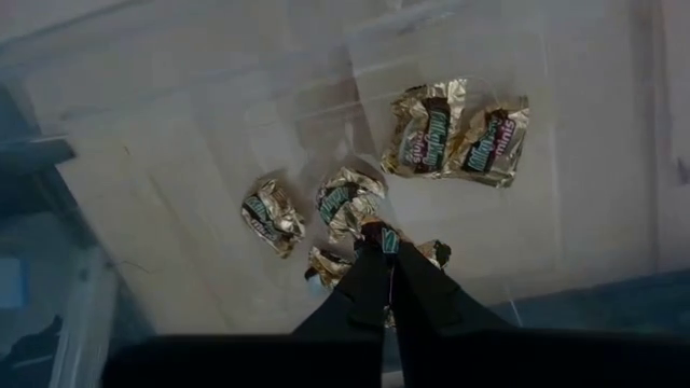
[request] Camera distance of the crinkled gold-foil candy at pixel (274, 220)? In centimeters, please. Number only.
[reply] 19.4
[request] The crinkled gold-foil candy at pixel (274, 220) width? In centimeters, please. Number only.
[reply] 2.5
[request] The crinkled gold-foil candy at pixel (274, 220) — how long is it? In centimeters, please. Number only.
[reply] 3.9
